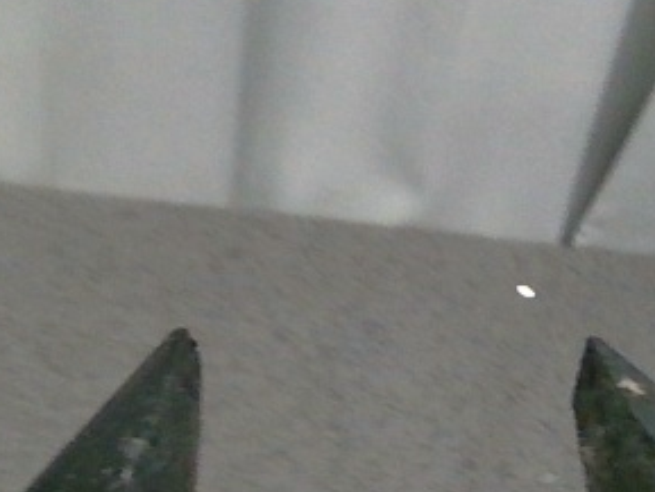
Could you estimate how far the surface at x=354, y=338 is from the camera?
0.430 metres

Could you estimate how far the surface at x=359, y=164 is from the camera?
0.477 metres

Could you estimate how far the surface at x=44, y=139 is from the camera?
0.456 metres

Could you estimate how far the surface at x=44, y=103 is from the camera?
0.441 metres

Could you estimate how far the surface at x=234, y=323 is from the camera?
0.425 metres

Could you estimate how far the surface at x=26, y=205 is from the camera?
0.464 metres

